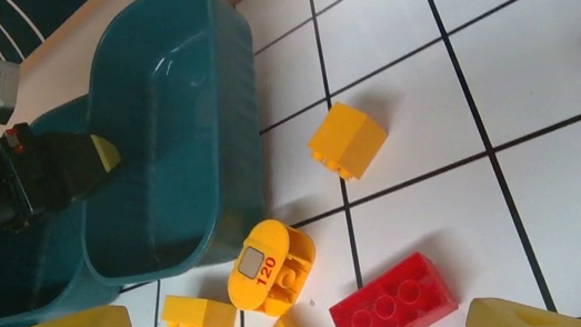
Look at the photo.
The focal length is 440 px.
In the wrist camera's frame, what's the left/right, up/down and forward/back translation from the red lego at pixel <410, 297> to the yellow-orange lego at pixel <277, 258>? Answer: 73 mm to the left, 10 mm up, 52 mm forward
Given a 21 mm finger opening, is the yellow-orange lego at pixel <277, 258> too wide? (yes/no) Answer: Yes
